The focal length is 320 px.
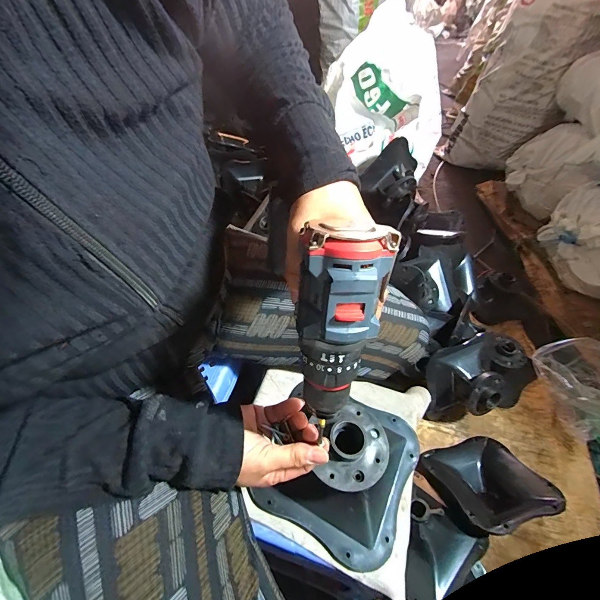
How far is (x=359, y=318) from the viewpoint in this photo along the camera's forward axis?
0.207 meters

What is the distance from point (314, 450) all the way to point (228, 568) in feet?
0.378

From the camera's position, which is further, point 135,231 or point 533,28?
point 533,28

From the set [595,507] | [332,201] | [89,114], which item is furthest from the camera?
[595,507]

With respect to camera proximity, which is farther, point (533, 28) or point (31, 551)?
point (533, 28)

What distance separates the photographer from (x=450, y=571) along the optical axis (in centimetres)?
51.2

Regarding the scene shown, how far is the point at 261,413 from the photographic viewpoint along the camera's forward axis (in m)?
0.339

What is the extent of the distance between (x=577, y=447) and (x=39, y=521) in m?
0.956

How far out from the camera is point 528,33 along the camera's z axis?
1.174m

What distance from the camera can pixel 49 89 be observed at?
0.146 meters

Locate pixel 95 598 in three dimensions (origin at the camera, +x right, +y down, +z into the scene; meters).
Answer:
(-0.144, 0.211, 0.224)

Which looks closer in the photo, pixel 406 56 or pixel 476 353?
pixel 476 353

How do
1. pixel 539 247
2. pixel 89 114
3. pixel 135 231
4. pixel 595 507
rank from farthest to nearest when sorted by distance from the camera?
pixel 539 247
pixel 595 507
pixel 135 231
pixel 89 114

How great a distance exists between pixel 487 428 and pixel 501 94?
1.303 metres

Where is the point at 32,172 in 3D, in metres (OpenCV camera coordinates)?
(-0.120, -0.057, 0.142)

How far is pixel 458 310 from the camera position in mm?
730

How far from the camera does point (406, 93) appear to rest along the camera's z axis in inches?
31.31

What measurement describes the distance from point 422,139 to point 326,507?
34.66 inches

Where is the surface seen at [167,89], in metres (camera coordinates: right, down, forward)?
(-0.077, -0.123, 0.186)

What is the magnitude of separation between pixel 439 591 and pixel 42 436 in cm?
59.2

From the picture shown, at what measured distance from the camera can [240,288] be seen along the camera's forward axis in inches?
17.42

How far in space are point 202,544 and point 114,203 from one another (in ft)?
0.892

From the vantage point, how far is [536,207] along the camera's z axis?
1231mm
